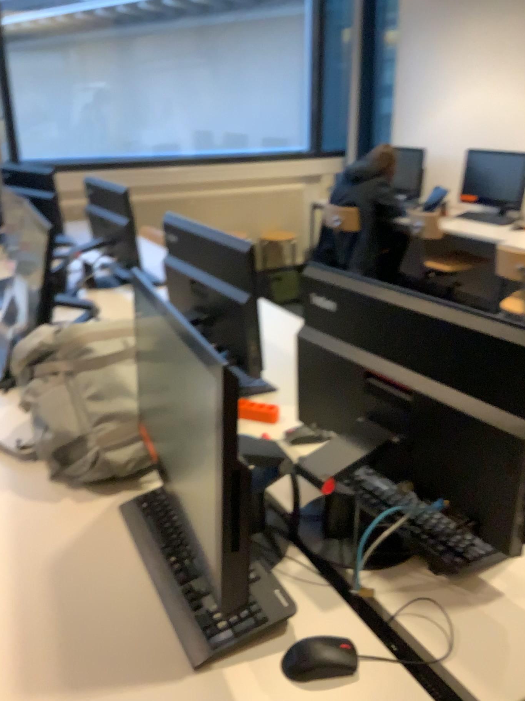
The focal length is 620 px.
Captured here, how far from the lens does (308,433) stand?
147 centimetres

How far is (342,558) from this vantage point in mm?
1121

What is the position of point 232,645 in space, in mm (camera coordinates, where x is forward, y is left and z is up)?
(950, 45, -447)

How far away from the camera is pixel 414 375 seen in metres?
1.11

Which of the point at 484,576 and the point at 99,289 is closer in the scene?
the point at 484,576

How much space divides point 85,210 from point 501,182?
2.91 meters

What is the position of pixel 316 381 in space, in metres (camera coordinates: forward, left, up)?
(1.34, -0.12, -0.07)

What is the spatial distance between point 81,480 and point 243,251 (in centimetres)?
70

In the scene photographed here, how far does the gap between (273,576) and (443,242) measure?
3.80 meters

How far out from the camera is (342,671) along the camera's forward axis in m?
0.90

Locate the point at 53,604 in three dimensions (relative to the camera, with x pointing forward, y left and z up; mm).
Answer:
(1041, 349, -424)

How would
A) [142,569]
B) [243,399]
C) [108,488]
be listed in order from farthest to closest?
[243,399]
[108,488]
[142,569]

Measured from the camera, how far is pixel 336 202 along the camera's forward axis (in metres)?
4.83

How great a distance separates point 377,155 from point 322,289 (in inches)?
151

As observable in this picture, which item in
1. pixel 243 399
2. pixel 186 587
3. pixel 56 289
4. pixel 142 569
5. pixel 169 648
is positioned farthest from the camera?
pixel 56 289

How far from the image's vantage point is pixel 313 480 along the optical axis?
1.17 metres

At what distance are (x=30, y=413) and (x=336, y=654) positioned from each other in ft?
2.99

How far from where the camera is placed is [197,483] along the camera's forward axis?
934 millimetres

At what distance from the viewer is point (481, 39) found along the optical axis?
4500 millimetres

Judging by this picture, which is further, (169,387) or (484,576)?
(484,576)

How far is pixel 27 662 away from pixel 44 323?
1.35 meters

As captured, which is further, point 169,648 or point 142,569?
point 142,569

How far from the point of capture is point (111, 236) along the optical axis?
2881mm
